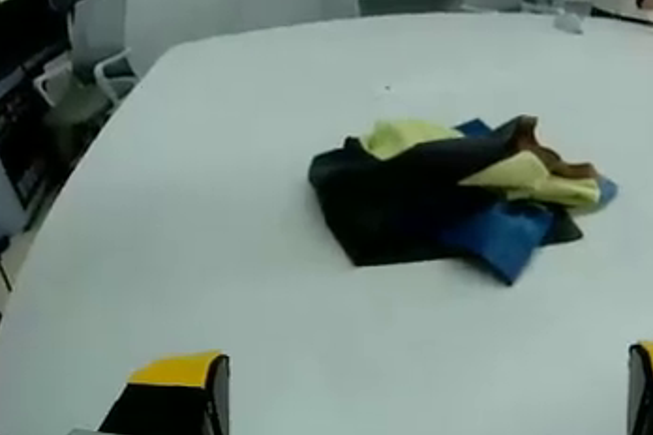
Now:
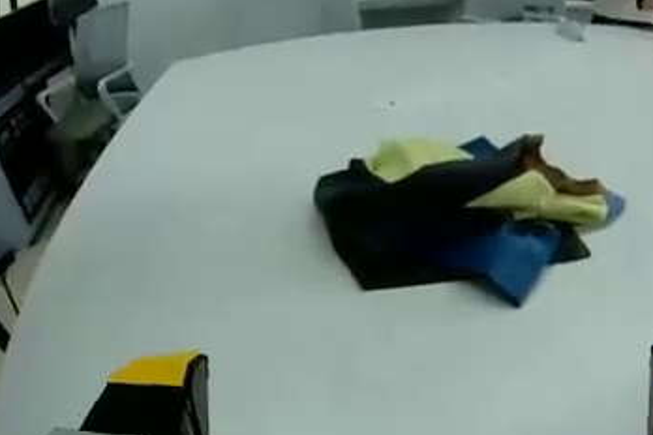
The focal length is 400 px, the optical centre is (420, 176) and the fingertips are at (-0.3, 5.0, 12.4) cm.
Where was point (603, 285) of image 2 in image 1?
[595, 269]
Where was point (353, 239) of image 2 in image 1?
[348, 217]
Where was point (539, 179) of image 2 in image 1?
[533, 160]
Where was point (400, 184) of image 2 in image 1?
[394, 161]
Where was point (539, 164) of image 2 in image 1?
[533, 145]
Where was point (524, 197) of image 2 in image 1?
[517, 177]
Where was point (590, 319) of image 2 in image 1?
[582, 301]
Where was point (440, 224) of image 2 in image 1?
[433, 202]
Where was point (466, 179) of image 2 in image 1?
[459, 157]
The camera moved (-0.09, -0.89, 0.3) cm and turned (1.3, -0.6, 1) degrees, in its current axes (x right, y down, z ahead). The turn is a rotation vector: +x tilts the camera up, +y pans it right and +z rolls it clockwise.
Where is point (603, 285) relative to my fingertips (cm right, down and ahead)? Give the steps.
In image 1: (595, 269)
Lens distortion: too large to triangulate
Estimated depth: about 28.9 cm
Right of the camera: about 14.7 cm
Down from the camera: about 8.8 cm
From the fingertips = (right, down, depth) - fingertips = (14.7, 8.8, 28.9) - (-0.3, 5.0, 12.4) = (15.0, 3.8, 16.5) cm
Between the fingers? no
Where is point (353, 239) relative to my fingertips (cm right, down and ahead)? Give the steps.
In image 1: (348, 217)
Lens distortion: small
With the camera's turn undone = (348, 217) rotated by (-1.3, 0.6, -1) degrees = (353, 227)
Shift in y = 227 - 239 = -12 px
Pixels from centre = 227 - 176 = 51 px
Depth = (focal length * move down - pixels from centre * move ahead) / shift = (400 * (-0.89) - 51 * 0.3) / (-12) = (-356 - 15.3) / (-12) = -371.3 / (-12) = 30.9 cm
Right of the camera = (x - centre x) * depth / focal length = (353 - 420) * 30.9 / 400 = -5.2 cm
Down from the camera = (y - centre y) * depth / focal length = (239 - 176) * 30.9 / 400 = 4.9 cm
From the fingertips = (right, down, depth) - fingertips = (-5.2, 4.9, 30.9) - (-0.3, 5.0, 12.4) = (-4.9, -0.1, 18.5) cm
Between the fingers? no
